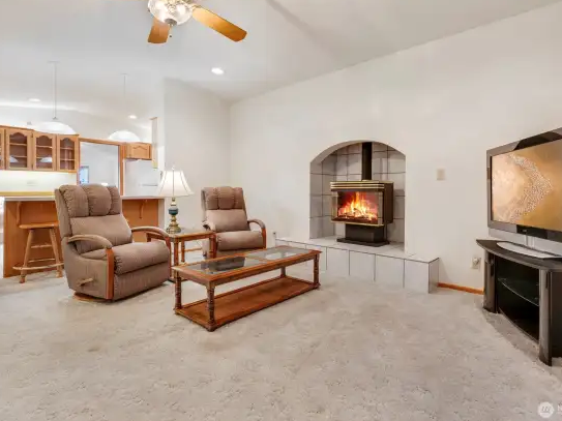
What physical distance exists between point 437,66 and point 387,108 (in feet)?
2.03

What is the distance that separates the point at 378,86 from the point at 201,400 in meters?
3.54

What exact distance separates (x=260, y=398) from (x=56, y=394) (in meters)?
0.94

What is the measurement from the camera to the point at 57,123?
14.6 ft

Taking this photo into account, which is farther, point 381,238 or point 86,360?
point 381,238

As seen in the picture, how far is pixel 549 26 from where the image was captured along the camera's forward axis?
2.66 metres

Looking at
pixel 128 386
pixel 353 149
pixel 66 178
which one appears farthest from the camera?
pixel 66 178

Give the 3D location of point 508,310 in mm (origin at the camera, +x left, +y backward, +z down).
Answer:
(-1644, -2372, 723)

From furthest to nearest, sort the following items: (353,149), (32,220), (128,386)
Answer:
1. (353,149)
2. (32,220)
3. (128,386)

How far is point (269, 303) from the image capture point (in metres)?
2.67

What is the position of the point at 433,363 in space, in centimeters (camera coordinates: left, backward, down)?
(-84, -182, 85)

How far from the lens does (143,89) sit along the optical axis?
5.09 metres

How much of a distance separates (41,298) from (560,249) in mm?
3900

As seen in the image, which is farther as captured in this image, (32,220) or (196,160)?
(196,160)

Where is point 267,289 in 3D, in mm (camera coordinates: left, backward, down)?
(123, -3059, 726)

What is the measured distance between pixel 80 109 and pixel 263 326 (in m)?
6.23

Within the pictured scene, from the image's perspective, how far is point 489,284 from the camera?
2.57 meters

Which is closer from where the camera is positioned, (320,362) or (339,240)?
(320,362)

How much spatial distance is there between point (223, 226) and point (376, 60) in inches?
107

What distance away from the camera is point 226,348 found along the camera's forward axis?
6.53 ft

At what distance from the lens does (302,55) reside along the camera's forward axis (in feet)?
12.3

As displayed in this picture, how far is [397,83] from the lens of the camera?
3605mm

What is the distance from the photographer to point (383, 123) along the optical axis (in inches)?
148
